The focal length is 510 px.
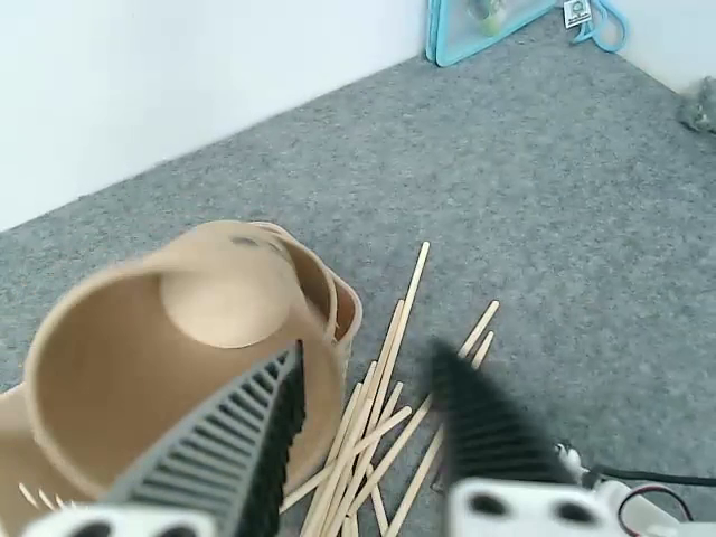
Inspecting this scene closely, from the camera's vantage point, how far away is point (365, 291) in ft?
1.261

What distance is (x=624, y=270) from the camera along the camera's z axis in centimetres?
40.6

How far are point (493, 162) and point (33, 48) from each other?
1.186 feet

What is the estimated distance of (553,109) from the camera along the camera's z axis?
0.469 meters

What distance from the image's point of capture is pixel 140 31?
0.378 m

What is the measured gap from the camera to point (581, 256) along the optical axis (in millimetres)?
408

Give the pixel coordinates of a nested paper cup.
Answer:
(169, 337)

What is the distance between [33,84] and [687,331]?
516mm

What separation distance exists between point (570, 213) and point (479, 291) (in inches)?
4.35

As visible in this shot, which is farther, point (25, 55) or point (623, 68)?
point (623, 68)

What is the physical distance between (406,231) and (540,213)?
0.375ft

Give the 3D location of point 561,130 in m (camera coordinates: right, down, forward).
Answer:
(0.192, -0.121, 0.460)

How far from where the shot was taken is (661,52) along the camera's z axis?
20.04 inches

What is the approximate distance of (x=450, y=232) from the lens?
1.344 ft

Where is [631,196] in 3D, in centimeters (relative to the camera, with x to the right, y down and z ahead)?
(24.2, -5.9, 43.6)

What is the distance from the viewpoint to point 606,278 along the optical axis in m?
0.402
